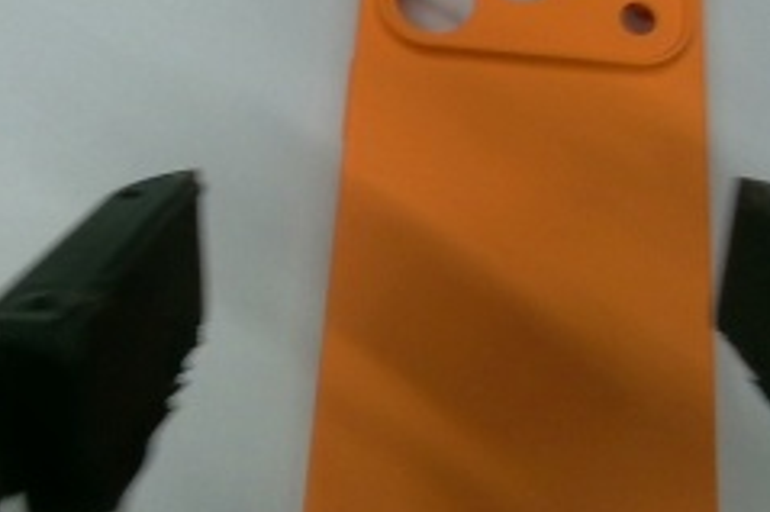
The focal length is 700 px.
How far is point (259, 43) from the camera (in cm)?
15.9
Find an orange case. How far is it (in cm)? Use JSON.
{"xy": [513, 429], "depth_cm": 13.4}
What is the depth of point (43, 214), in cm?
14.8
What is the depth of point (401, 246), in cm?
14.2
